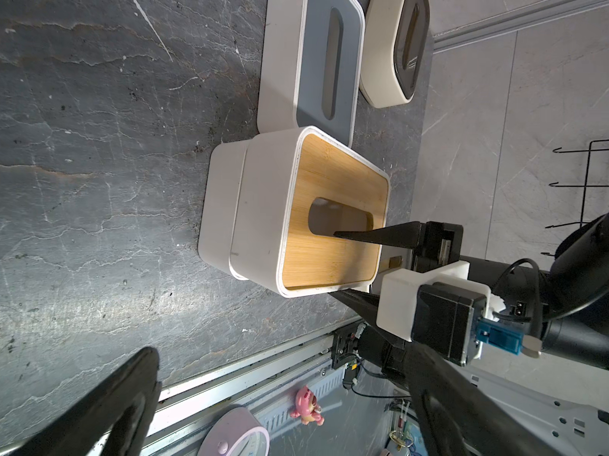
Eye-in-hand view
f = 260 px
Input: For the bamboo-lidded box at (333, 190), give the up-or-down offset from the gripper's boresight in the wrist image. Use a full sentence.
Output: Seen from the wrist camera, the bamboo-lidded box at (333, 190) sits off the gripper axis vertically, at 0.9 cm up.
Input: How far ahead of your fingertips is the bamboo-lidded box at (333, 190), counting only the way the gripper faces? Use a full sentence.
Output: The axial distance from the jaws to the bamboo-lidded box at (333, 190) is 14.5 cm.
Input: To get my fingers lined up with the bamboo-lidded box at (333, 190), which way and how far do I move sideways? Use a full sentence.
Output: The horizontal offset in the image from the tool tip to the bamboo-lidded box at (333, 190) is 4.4 cm to the right.
